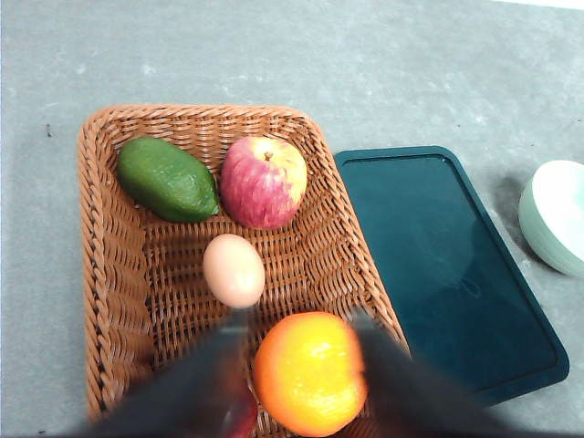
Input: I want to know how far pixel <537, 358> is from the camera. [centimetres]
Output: 37.9 centimetres
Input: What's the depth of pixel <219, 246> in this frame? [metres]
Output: 0.308 metres
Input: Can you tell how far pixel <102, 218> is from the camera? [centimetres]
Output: 27.9 centimetres
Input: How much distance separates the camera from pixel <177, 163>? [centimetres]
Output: 31.6 centimetres
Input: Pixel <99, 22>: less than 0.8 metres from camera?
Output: Yes
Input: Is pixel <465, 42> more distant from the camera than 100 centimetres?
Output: No
